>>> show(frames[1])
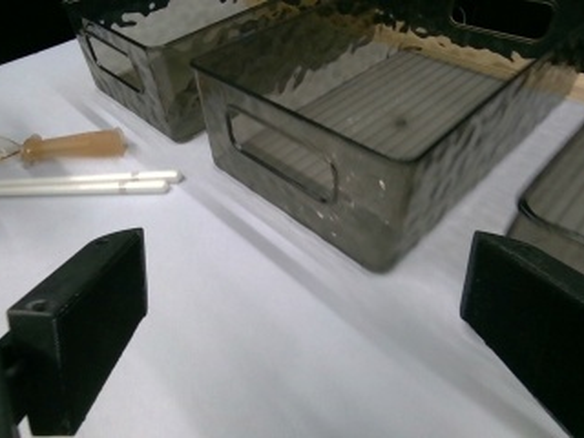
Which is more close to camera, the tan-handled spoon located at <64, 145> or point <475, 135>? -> Point <475, 135>.
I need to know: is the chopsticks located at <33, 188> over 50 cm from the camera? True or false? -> False.
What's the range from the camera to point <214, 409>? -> 16.7 cm.
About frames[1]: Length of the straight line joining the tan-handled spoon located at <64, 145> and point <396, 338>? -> 27.1 cm.
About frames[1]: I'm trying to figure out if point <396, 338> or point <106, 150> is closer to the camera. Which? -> Point <396, 338>.
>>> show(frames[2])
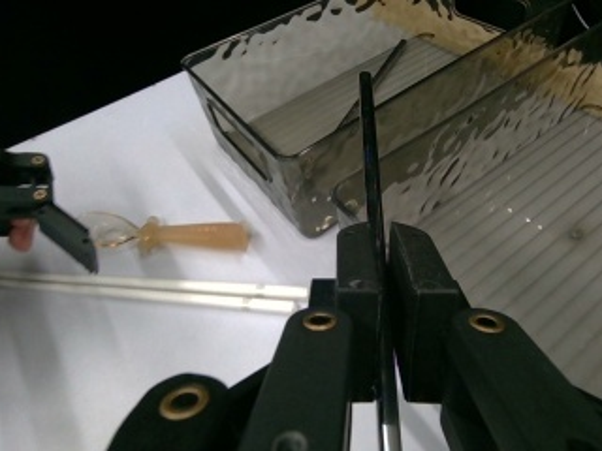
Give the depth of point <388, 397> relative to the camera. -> 7.7 cm.
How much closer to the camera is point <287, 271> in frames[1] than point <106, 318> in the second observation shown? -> 5.8 cm.
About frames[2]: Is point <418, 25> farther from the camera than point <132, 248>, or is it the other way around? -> Point <418, 25>.
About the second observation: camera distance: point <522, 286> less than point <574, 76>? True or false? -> True.
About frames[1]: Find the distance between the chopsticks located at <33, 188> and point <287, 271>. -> 19.8 cm.
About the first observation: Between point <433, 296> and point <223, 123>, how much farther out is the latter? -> 3.8 cm.
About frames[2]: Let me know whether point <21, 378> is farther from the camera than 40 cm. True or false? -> False.
